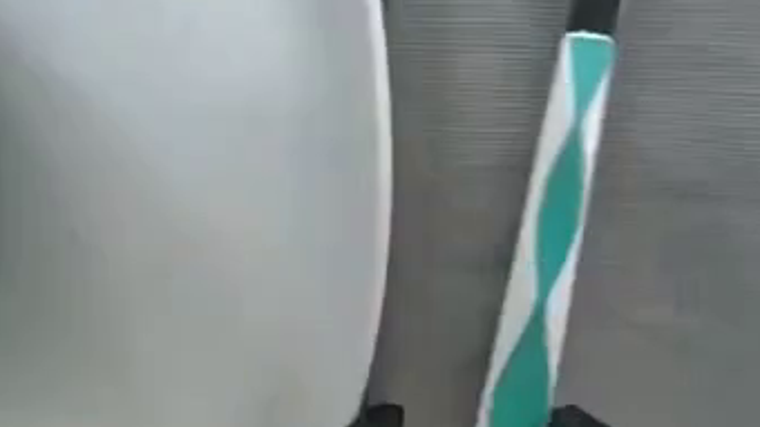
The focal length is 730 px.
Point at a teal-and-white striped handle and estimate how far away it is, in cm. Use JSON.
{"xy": [530, 325], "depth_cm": 11.2}
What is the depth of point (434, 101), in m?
0.107
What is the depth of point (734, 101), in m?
0.096
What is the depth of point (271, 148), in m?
0.113
